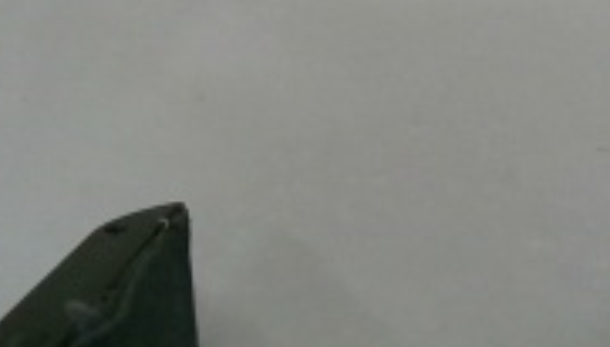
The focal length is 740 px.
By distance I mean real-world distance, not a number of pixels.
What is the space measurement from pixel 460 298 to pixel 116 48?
0.09 meters

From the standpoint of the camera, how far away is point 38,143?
145 millimetres

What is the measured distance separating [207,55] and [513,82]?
0.203ft

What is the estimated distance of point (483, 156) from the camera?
137 millimetres

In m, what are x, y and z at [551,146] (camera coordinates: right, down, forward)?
(0.047, -0.005, 0.137)

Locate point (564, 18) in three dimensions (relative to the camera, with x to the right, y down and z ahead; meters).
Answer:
(0.055, -0.033, 0.152)

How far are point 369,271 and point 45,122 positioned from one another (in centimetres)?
6.9

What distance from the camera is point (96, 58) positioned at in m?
0.15

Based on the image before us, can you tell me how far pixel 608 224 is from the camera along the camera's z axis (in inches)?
5.06

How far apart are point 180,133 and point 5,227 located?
0.115 ft

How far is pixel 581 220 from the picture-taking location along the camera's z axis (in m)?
0.13

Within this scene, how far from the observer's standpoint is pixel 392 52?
0.491ft

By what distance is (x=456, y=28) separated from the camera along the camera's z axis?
152 mm

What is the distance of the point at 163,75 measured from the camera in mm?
150

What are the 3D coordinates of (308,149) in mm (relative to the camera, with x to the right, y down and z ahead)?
(1, -4, 140)

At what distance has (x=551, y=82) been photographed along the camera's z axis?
0.14 metres

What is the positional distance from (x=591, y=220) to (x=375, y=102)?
0.154 ft
